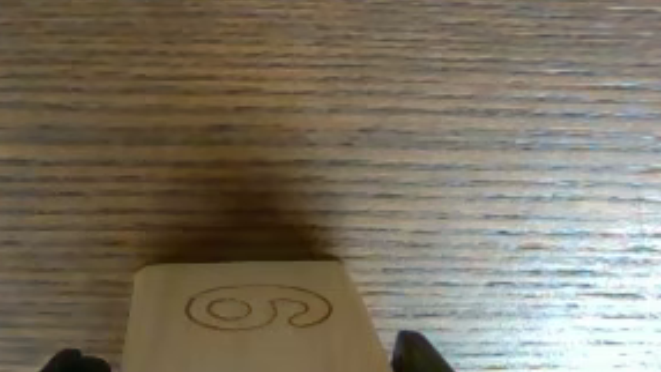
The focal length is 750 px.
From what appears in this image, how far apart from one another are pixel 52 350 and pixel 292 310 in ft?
0.13

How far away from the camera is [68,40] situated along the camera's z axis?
92mm

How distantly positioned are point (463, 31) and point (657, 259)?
0.149 feet

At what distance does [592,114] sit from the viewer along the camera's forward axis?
0.353ft

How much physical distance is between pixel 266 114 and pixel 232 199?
1.3 centimetres

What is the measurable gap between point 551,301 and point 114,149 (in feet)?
0.22

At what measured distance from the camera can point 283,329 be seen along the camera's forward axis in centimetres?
8.9

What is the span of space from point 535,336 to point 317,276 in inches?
1.44

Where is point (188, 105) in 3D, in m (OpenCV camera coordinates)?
(-0.019, -0.011, 0.098)

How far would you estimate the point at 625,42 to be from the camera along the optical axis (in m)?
0.10

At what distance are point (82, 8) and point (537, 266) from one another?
7.3cm

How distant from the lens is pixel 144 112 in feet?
0.32

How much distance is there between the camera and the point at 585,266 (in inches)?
4.55

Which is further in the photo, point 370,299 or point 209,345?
point 370,299

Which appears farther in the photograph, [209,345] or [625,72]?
[625,72]

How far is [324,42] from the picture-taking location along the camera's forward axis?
9.8cm

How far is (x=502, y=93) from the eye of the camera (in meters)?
0.10

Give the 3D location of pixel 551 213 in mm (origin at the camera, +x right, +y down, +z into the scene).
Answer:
(30, 4, 112)

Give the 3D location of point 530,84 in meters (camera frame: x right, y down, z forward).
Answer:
(0.026, -0.014, 0.105)

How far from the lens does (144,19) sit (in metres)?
0.09
